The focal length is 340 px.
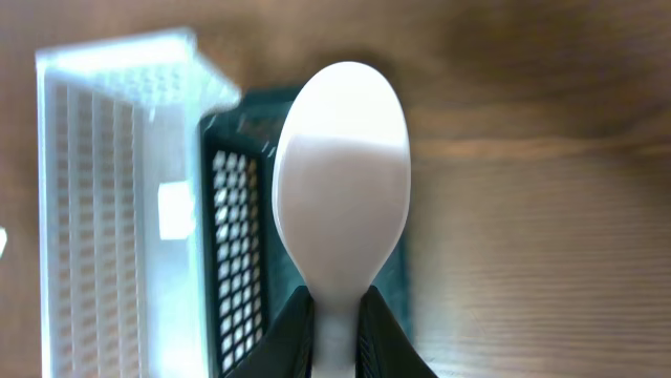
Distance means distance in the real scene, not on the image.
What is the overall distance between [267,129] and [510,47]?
0.649 ft

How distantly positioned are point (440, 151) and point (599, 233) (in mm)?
129

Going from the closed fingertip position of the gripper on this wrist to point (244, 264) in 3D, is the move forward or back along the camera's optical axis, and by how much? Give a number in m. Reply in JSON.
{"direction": "forward", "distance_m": 0.163}

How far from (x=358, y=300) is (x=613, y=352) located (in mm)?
269

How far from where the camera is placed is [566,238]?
0.252 metres

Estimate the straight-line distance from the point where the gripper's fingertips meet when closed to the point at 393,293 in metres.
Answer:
0.194

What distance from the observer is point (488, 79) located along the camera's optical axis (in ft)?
0.872

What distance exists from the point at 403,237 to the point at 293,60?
17.8 centimetres

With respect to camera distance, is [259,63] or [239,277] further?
[259,63]

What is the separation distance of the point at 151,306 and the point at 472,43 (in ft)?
1.175

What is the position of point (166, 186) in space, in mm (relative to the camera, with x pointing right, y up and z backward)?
(-152, 1, -310)

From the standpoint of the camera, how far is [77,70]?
241 millimetres

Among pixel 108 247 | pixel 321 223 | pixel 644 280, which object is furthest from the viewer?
pixel 108 247

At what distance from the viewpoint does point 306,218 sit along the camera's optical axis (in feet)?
0.289

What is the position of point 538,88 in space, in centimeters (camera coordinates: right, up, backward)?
(15.8, 7.6, -25.9)

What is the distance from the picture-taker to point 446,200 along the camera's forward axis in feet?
0.884

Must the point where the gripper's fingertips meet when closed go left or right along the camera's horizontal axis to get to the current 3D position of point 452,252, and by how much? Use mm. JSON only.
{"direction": "right", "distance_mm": 95}

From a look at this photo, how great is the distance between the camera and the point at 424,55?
0.276 m

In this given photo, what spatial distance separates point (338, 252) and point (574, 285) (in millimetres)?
247

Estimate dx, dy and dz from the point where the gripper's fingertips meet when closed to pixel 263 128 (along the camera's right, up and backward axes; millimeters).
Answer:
(-49, 77, -151)

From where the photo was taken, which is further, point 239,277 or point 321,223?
point 239,277

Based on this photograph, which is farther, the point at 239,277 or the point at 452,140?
the point at 452,140

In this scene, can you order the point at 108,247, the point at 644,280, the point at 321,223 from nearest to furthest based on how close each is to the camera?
the point at 321,223 → the point at 644,280 → the point at 108,247

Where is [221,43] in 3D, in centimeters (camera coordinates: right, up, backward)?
(-10.1, 13.2, -31.1)

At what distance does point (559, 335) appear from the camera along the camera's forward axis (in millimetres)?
251

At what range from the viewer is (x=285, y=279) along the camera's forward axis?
28.3cm

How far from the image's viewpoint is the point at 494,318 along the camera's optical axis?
26.0 centimetres
